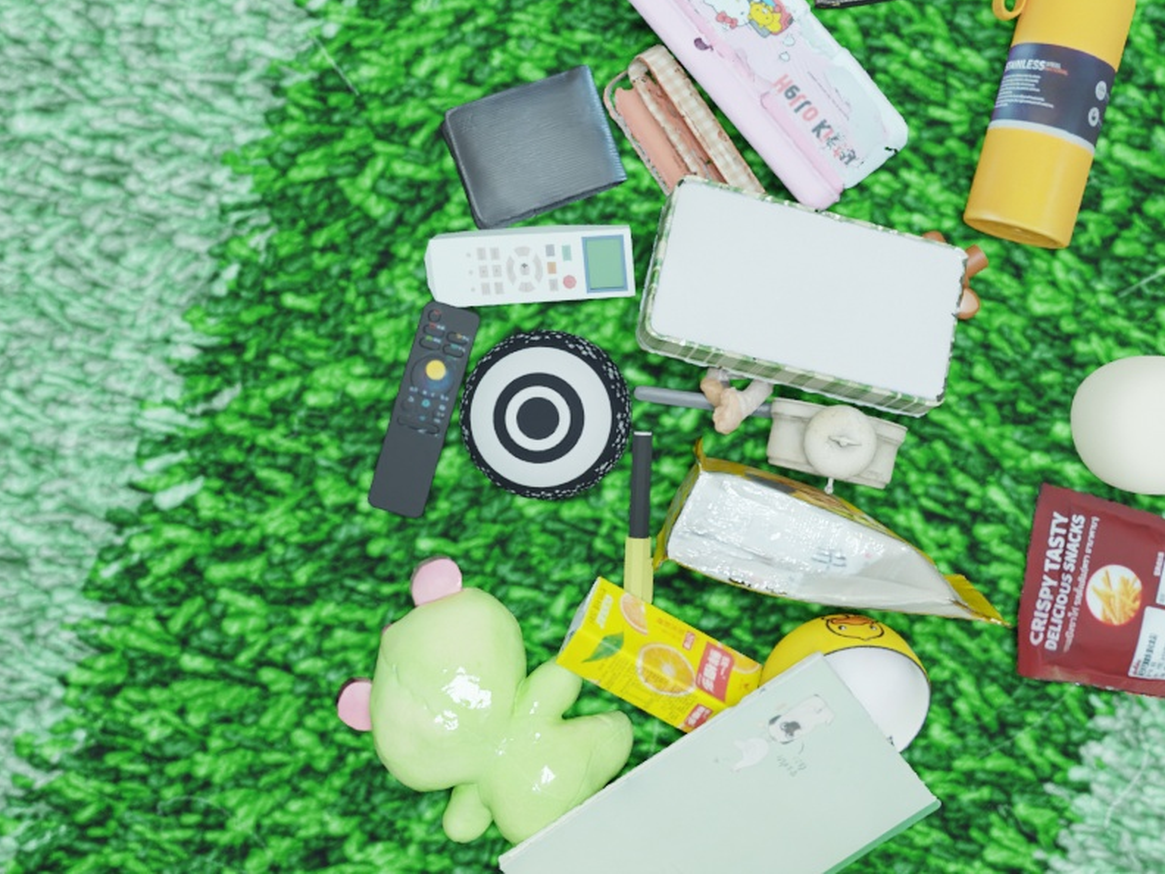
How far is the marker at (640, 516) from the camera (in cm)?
95.5
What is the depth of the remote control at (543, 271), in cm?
94.6
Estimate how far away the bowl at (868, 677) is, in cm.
92.9
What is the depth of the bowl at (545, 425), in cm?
92.9
